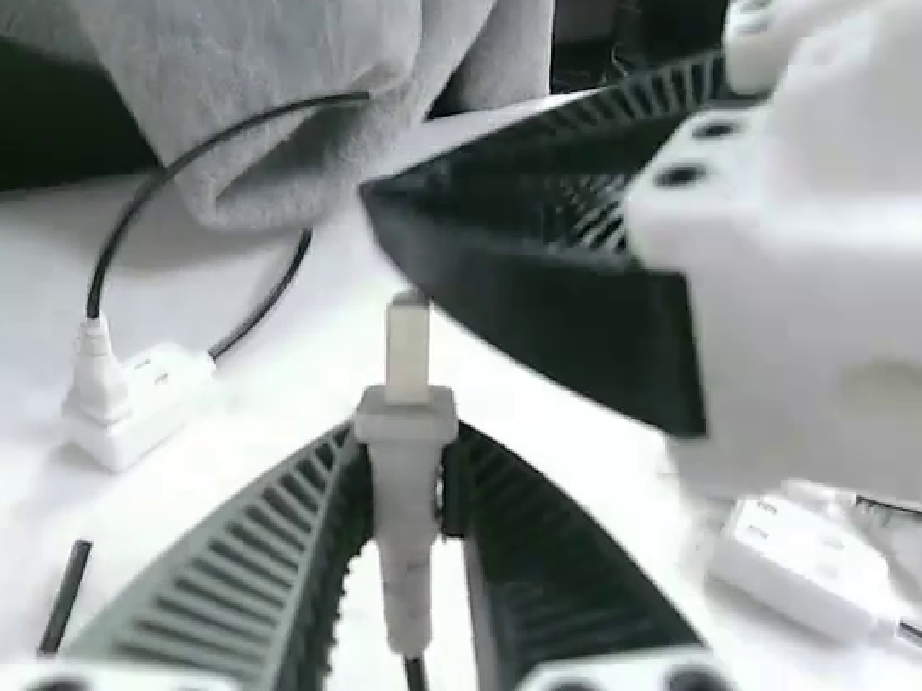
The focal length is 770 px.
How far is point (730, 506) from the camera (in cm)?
28.0
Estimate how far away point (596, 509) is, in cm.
27.6
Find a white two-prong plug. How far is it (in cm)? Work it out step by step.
Pixel: (121, 405)
Edge pixels: (105, 464), (148, 349)
Span in the image = √((148 − 105)² + (464 − 349)²) = 123 px
True span ≈ 4.6 cm
Distance from the camera = focal length × true span / span in the image = 770 × 4.6 / 123 = 28.8 cm
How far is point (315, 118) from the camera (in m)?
0.385
